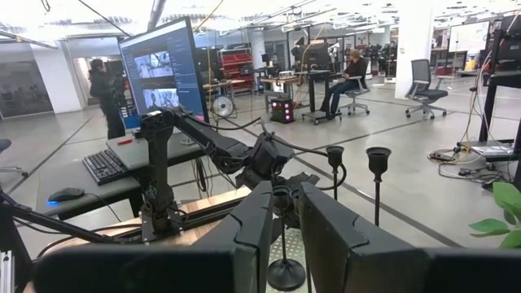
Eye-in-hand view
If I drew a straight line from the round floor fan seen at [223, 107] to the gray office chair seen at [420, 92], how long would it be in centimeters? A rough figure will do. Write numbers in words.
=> Three hundred eighty-eight centimetres.
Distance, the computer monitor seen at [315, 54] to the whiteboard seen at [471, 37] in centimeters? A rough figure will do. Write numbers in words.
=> Two hundred forty-five centimetres.
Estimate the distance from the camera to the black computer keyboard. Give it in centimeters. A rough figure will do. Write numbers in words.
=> One hundred twenty centimetres.
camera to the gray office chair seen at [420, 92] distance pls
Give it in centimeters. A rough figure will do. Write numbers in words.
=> Four hundred ninety-one centimetres.
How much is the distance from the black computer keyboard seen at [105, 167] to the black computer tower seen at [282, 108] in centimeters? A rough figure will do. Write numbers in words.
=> Four hundred twenty-two centimetres.
